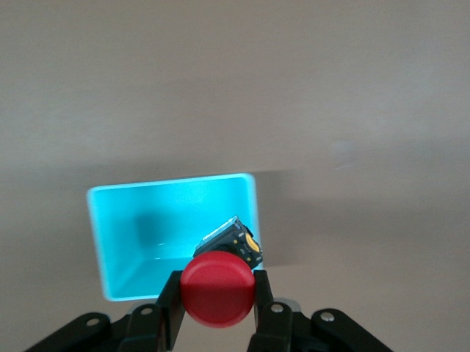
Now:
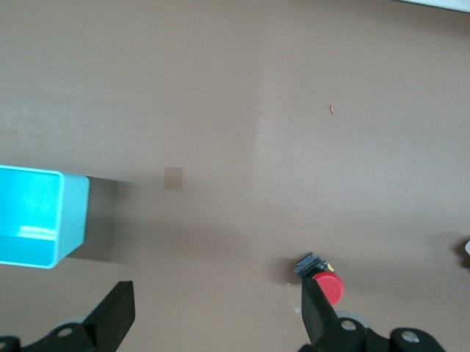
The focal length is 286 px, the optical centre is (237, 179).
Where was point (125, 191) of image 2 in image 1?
[289, 180]
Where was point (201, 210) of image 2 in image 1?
[382, 182]
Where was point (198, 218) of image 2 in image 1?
[380, 193]
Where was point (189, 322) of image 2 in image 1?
[387, 309]
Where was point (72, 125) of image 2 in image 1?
[210, 117]
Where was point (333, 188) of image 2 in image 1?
out of view
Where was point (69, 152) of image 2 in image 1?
[214, 151]
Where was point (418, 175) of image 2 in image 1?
out of view
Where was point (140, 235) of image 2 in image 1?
[316, 226]
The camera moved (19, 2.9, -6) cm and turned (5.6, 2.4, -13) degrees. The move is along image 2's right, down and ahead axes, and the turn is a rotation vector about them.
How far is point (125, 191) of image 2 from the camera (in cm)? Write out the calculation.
In image 1: (289, 180)
Lens distortion: small
With the camera's turn undone = (289, 180) rotated by (-5.6, -2.4, 13) degrees = (272, 218)
Shift in x = 272 - 125 = 147 px
Pixels from centre = 272 - 237 = 35 px
Depth = (focal length × move right - pixels from centre × move ahead) / shift = (286 × 19 - 35 × (-6)) / 147 = (5434 - (-210)) / 147 = 5644 / 147 = 38.4 cm
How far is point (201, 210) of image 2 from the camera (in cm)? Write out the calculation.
In image 1: (382, 182)
Lens distortion: small
With the camera's turn undone = (382, 182) rotated by (-5.6, -2.4, 13) degrees = (361, 241)
Shift in x = 361 - 201 = 160 px
Pixels from centre = 361 - 237 = 124 px
Depth = (focal length × move right - pixels from centre × move ahead) / shift = (286 × 19 - 124 × (-6)) / 160 = (5434 - (-744)) / 160 = 6178 / 160 = 38.6 cm
